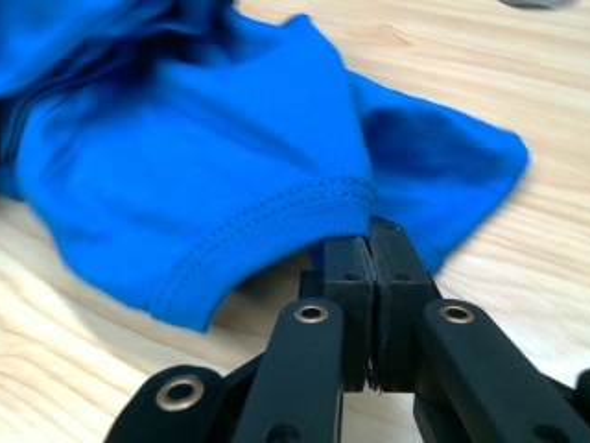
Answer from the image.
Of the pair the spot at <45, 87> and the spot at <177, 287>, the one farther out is the spot at <45, 87>.
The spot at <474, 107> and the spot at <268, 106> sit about 9.9 cm from each other.
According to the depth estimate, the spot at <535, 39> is 20.7 cm from the camera.
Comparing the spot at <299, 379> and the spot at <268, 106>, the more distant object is the spot at <268, 106>.
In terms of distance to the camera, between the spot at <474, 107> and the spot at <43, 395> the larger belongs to the spot at <474, 107>.
